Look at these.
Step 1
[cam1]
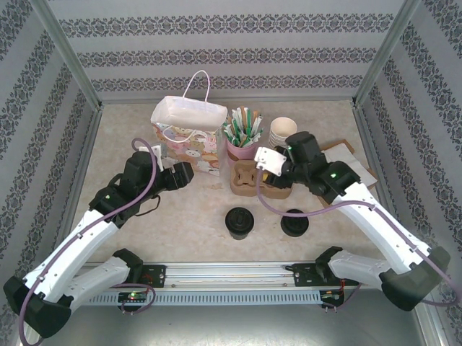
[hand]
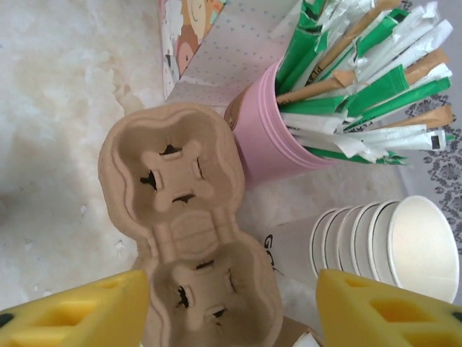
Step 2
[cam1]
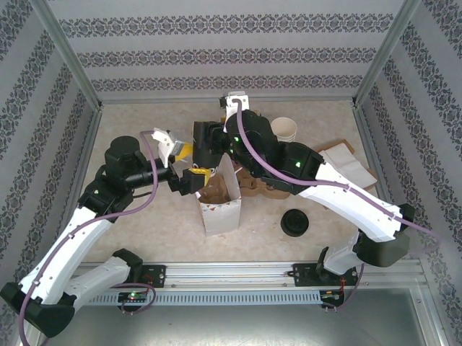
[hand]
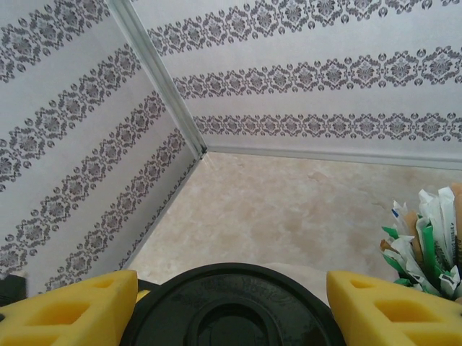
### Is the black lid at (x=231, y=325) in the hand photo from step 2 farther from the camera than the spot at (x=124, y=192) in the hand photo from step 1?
no

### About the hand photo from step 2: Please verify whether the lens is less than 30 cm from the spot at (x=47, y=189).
no

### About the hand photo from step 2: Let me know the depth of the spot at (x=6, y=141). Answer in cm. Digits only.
51.5

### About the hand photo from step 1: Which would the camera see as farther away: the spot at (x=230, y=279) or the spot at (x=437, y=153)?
spot at (x=437, y=153)

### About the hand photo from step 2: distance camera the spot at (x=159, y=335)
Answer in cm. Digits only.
8.4

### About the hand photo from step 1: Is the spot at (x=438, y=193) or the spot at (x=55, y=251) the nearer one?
spot at (x=55, y=251)

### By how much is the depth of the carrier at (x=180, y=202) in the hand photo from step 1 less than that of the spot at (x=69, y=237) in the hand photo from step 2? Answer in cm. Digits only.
37.6

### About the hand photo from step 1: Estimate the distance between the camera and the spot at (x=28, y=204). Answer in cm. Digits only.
26.2

